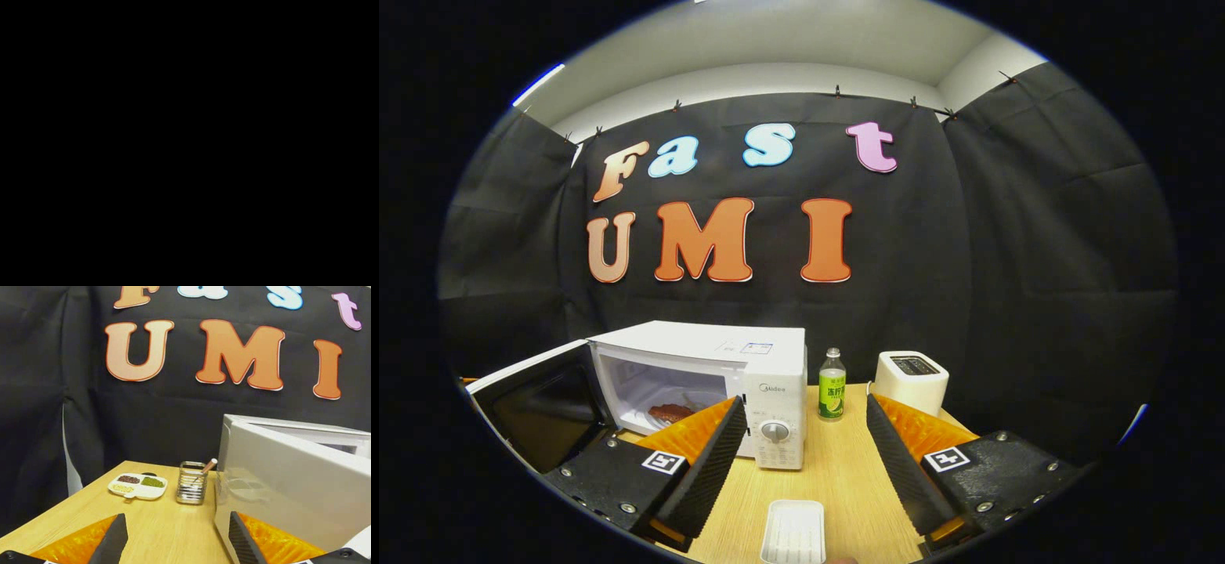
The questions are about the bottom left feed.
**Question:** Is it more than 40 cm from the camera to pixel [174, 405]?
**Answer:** yes

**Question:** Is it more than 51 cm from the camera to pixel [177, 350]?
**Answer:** yes

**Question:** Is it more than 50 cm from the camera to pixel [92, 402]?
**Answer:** yes

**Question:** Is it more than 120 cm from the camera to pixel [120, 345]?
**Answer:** no

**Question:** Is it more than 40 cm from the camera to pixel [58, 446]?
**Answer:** yes

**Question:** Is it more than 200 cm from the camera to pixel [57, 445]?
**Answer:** no

